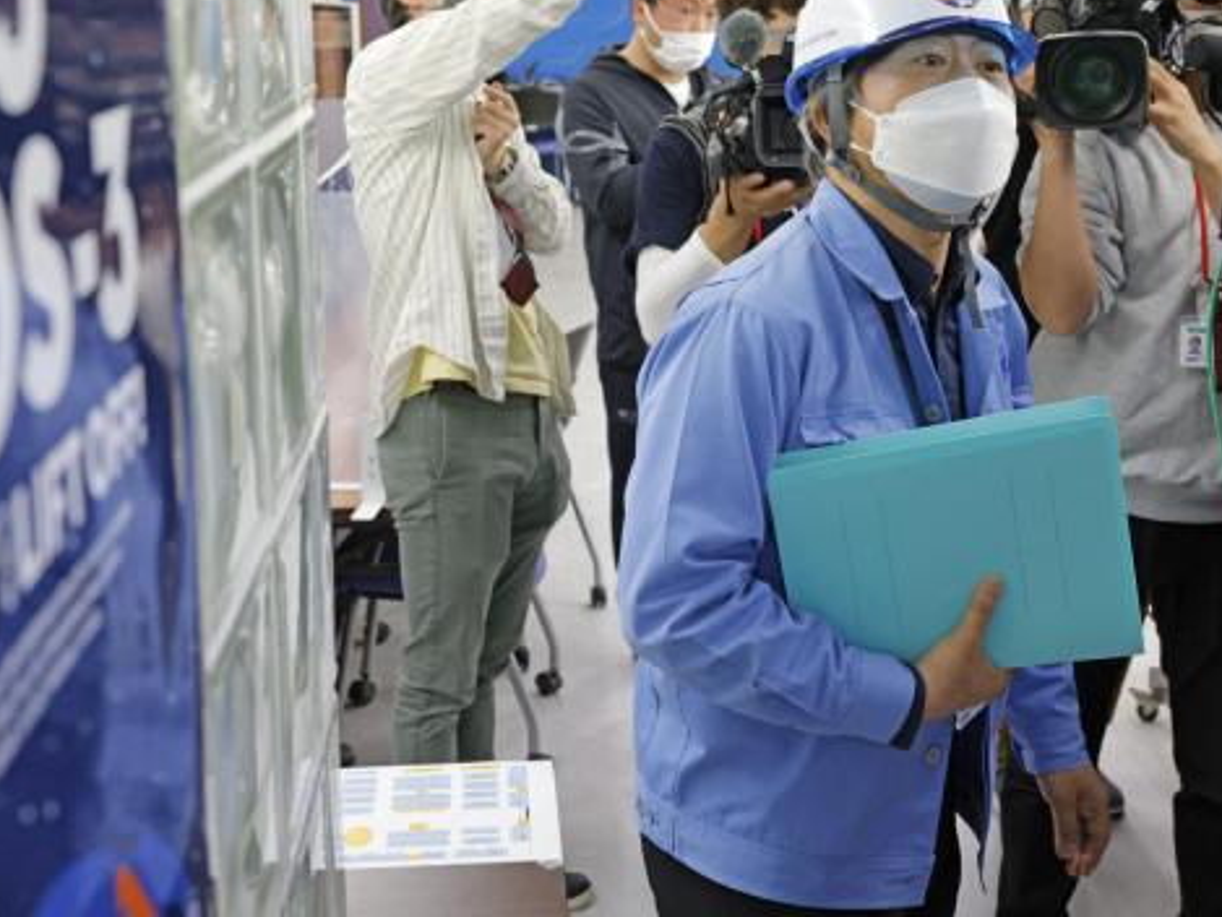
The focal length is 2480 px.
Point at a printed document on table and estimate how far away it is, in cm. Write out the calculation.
Position in the image: (449, 816)
Edges: (340, 819), (558, 814)
Size in the image = √((558 − 340)² + (819 − 814)²) = 218 px
Actual size ≈ 24.5 cm
Depth = focal length × actual size / size in the image = 2480 × 24.5 / 218 = 278.7 cm
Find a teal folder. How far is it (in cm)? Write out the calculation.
Position in the image: (967, 530)
Edges: (777, 530), (1129, 540)
Size in the image = √((1129 − 777)² + (540 − 530)²) = 352 px
Actual size ≈ 32.9 cm
Depth = focal length × actual size / size in the image = 2480 × 32.9 / 352 = 231.8 cm
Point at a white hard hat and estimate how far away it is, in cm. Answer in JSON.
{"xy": [897, 6], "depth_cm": 241.4}
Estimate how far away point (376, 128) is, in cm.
335.4
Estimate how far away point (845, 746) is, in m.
2.342
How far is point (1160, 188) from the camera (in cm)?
323.0
